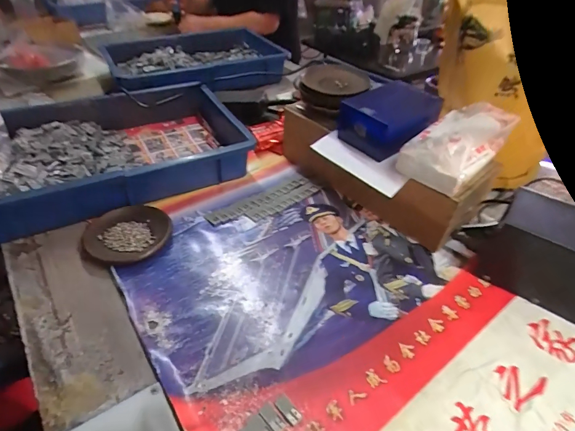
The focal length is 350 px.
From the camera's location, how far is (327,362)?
15.01 inches

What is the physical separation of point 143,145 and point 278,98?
1.015 ft

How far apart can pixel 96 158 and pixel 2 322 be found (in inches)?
11.73

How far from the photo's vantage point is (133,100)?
2.285 ft

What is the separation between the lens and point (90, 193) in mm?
489

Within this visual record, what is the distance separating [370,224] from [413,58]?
4.581 feet

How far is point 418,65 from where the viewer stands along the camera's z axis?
1.656 metres

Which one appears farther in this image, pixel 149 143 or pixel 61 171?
pixel 149 143

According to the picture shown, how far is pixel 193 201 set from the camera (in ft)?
1.897

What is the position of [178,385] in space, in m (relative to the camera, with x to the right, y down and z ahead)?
(-0.110, 0.171, 0.350)

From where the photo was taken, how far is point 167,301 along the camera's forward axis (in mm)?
427

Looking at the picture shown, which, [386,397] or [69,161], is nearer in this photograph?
[386,397]

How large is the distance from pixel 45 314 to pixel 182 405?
0.208 metres

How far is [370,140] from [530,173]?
0.326 metres

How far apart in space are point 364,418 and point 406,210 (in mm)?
291

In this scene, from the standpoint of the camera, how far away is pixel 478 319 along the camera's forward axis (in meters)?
0.429

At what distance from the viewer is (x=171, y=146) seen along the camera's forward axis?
2.313ft

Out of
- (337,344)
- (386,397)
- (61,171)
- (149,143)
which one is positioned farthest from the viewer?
(149,143)

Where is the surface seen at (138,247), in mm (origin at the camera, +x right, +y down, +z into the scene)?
(-207, 44, 482)

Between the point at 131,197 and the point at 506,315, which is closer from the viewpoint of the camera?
the point at 506,315

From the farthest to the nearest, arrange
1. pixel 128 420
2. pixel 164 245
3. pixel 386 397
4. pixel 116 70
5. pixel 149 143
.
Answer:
1. pixel 116 70
2. pixel 149 143
3. pixel 164 245
4. pixel 386 397
5. pixel 128 420

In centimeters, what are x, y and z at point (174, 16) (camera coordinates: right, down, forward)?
(-47.4, -83.2, 145.8)

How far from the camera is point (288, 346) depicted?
1.284 feet
